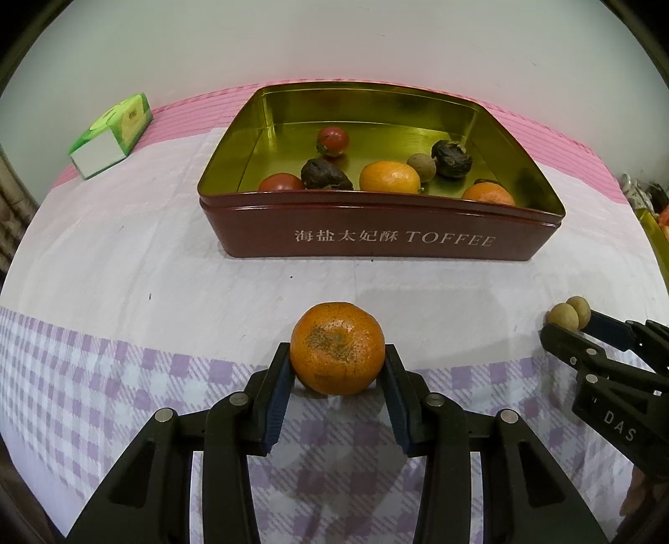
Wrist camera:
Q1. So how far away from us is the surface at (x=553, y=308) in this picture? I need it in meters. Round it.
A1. It's roughly 0.13 meters from the lens.

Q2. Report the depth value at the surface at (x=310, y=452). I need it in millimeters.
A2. That's 102 millimeters.

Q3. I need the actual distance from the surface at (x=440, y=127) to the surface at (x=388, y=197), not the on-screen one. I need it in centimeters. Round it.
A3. It's about 20 centimeters.

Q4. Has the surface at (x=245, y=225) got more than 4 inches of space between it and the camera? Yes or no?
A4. yes

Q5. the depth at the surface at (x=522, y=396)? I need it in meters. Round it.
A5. I'd estimate 0.11 meters.

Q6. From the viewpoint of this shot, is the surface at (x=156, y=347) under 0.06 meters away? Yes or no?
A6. no

